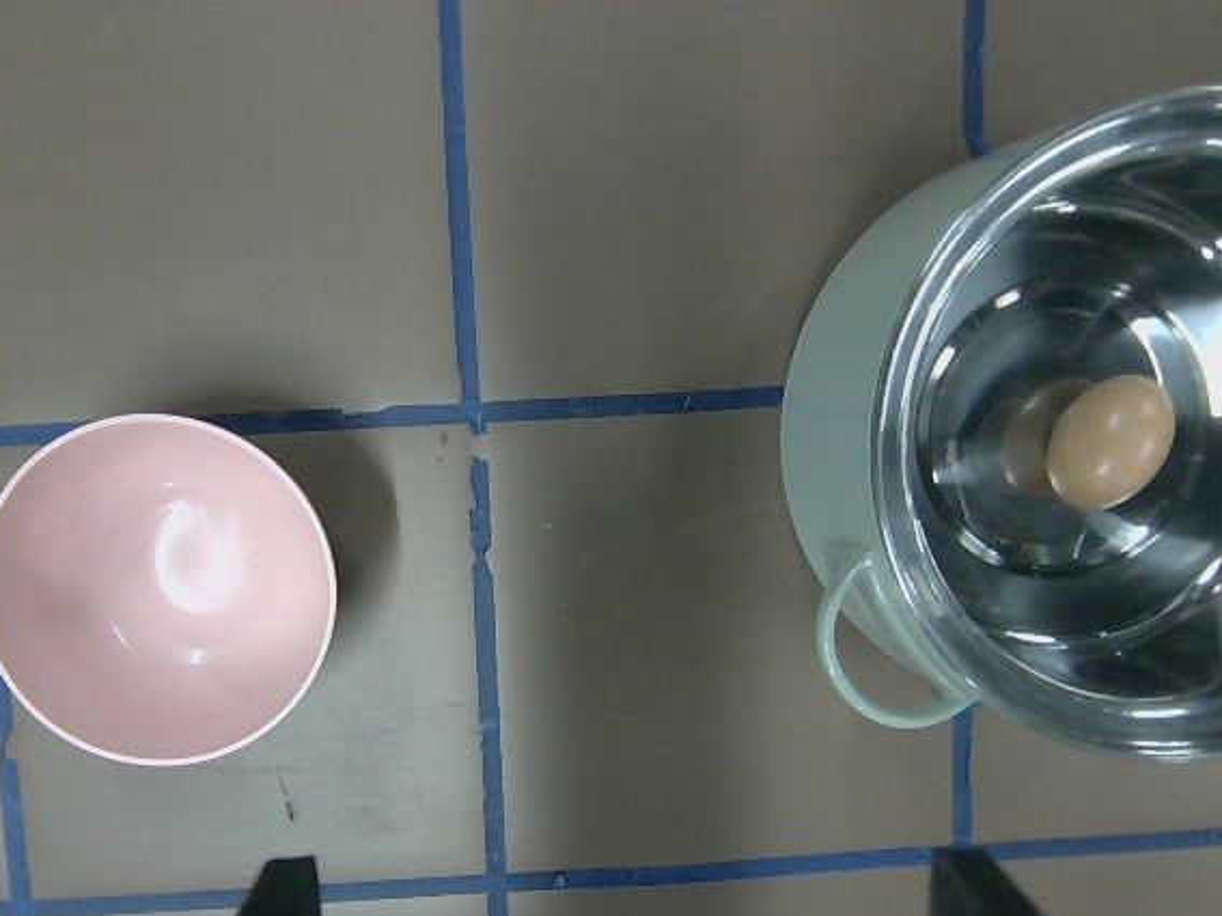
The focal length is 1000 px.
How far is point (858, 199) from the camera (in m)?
0.473
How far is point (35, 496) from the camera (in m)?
0.429
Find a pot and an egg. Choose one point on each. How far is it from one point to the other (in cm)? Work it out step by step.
Pot: pixel (1005, 389), depth ≈ 44.9 cm
Egg: pixel (1111, 440), depth ≈ 41.2 cm
Gap across the image ≈ 3.7 cm
Depth gap = 44.9 - 41.2 = 3.7 cm
Straight-line distance = sqrt(gap across the image^2 + depth gap^2) = sqrt(3.7^2 + 3.7^2) = 5.2 cm
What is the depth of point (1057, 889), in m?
0.517
